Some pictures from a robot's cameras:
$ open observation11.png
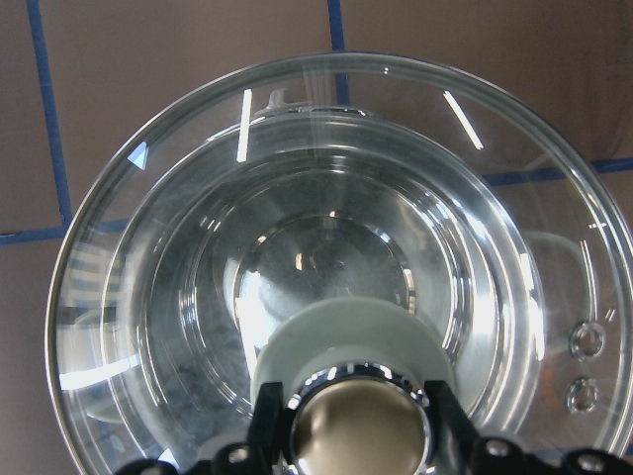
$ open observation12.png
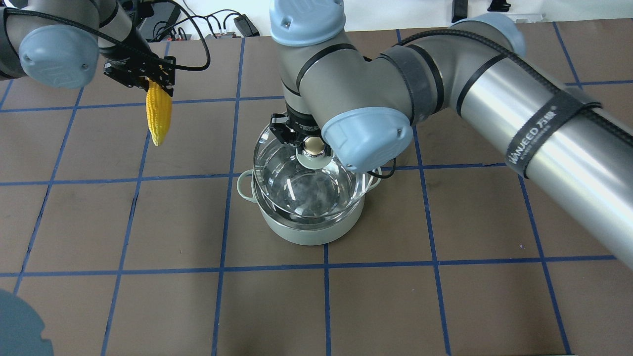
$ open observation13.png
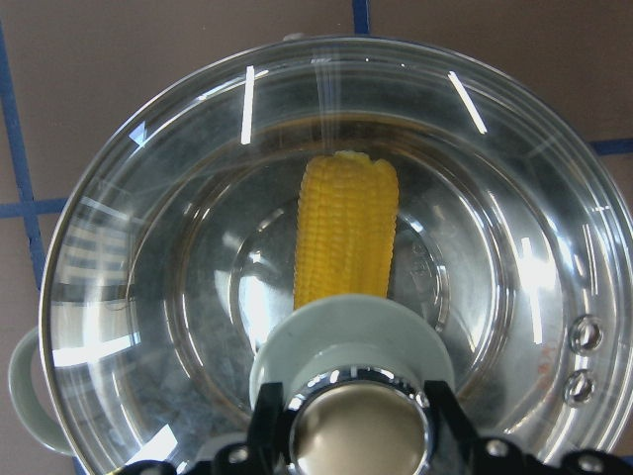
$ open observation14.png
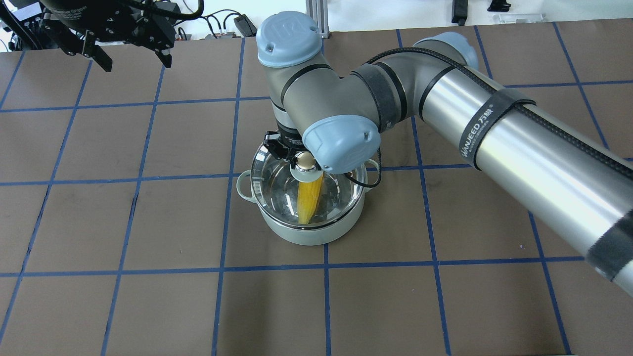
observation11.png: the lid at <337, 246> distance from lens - 30 cm
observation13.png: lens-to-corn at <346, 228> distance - 22 cm
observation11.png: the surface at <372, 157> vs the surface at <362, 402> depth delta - 11 cm
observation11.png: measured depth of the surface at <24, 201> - 38 cm
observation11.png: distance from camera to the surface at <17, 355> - 40 cm
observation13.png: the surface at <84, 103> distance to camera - 30 cm
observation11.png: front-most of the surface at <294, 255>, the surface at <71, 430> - the surface at <71, 430>
